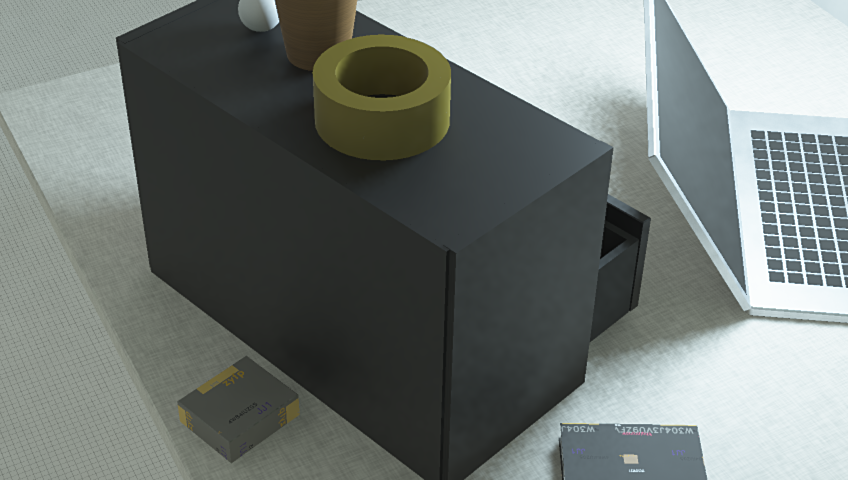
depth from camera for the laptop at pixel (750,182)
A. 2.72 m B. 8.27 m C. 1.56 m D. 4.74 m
C.
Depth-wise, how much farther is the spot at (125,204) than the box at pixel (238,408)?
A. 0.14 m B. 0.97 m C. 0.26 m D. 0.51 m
C.
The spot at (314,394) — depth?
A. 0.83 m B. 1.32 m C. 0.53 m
B.
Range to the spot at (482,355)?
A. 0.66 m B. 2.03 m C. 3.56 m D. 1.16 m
D.
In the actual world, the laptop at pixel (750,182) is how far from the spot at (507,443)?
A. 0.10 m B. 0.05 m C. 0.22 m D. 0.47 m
D.
